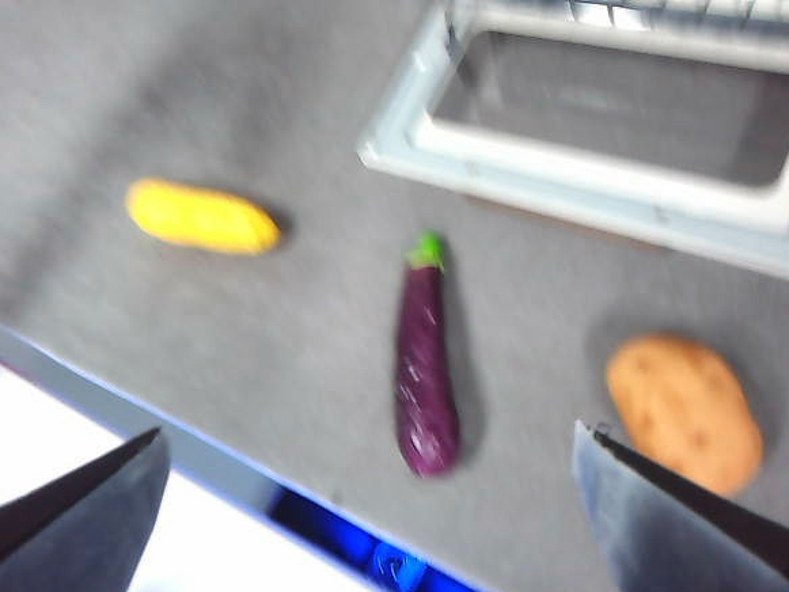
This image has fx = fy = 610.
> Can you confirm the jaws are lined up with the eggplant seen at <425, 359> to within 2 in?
No
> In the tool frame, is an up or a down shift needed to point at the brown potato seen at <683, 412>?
down
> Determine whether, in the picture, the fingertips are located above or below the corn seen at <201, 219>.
Below
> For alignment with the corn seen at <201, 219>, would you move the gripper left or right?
left
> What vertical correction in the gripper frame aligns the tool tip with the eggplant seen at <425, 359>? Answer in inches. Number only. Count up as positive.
-3.4
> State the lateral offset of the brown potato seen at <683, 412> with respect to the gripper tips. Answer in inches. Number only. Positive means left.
-6.1
